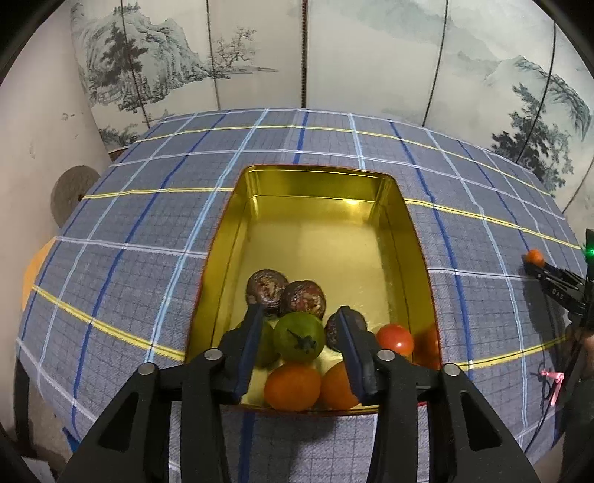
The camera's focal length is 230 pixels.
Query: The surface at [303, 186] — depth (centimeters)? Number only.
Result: 26.8
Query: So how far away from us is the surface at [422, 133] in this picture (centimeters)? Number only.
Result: 44.7
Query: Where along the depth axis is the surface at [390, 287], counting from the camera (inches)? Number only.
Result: 8.3
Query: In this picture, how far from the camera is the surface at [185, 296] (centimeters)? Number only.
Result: 20.3
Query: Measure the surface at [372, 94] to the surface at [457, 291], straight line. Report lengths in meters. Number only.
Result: 0.800
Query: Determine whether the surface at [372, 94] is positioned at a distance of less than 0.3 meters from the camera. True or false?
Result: false
